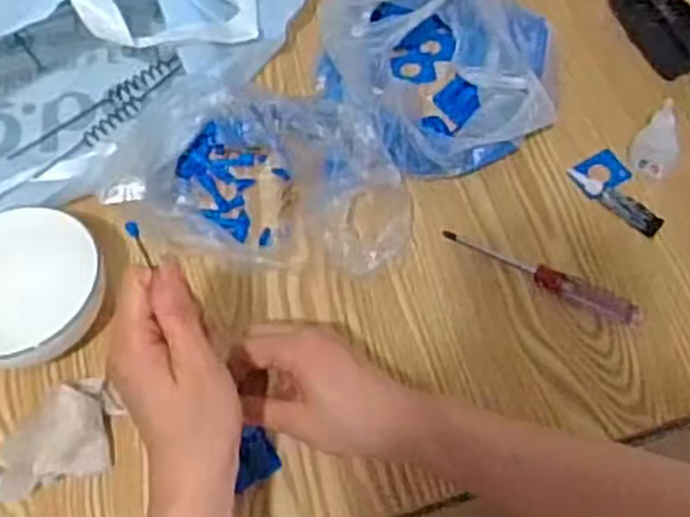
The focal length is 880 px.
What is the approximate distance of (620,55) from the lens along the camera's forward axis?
0.728 metres

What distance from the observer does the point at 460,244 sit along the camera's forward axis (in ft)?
2.107

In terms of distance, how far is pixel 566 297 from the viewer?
0.605 metres

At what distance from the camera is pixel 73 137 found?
0.738 metres

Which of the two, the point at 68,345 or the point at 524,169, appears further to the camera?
the point at 524,169

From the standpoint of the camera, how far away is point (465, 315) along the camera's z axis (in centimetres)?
62.1

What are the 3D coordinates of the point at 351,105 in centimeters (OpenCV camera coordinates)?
(0.6, -11.7, 66.4)

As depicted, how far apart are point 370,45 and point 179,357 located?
0.337m

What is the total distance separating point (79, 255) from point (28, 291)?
4.0 centimetres

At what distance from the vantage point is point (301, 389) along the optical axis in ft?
1.682

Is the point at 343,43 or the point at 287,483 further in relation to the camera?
the point at 343,43

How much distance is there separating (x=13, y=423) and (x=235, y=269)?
0.177 meters

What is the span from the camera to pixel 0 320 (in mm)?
606

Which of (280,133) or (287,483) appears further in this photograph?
(280,133)

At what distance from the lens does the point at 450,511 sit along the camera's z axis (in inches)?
22.13

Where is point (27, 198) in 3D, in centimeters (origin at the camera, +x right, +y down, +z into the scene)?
(-23.5, -4.7, 68.2)

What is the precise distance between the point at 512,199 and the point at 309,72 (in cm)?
21.3

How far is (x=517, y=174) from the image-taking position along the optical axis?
0.670m

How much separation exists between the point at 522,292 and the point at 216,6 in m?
0.358

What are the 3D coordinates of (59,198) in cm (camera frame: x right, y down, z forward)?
(-20.5, -4.6, 66.0)

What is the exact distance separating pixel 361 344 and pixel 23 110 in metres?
0.362
